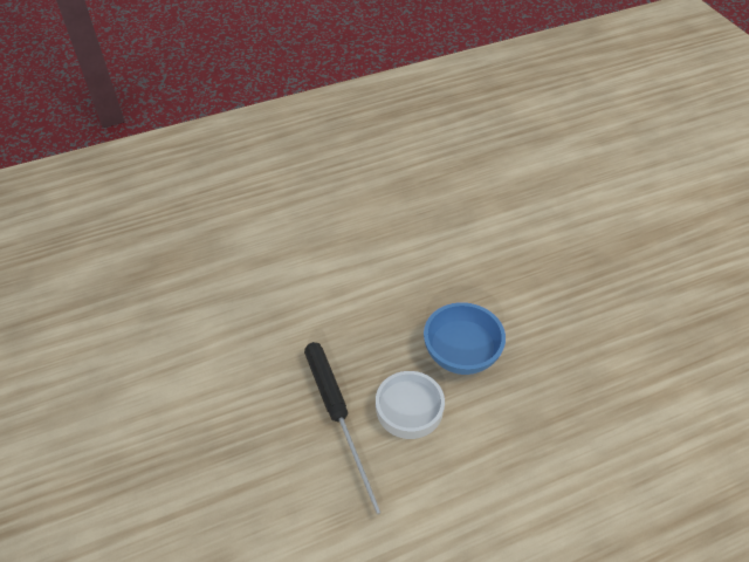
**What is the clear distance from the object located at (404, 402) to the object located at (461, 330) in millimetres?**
15 millimeters.

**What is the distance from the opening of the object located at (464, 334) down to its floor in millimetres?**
16 millimeters.

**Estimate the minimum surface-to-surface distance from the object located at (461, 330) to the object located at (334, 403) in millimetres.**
82 millimeters.

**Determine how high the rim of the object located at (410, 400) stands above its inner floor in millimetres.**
10 millimeters.

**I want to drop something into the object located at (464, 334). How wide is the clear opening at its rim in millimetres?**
63 millimeters.

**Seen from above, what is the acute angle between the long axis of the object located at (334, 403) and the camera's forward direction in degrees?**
21 degrees.

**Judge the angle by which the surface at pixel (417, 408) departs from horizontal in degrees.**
0 degrees.

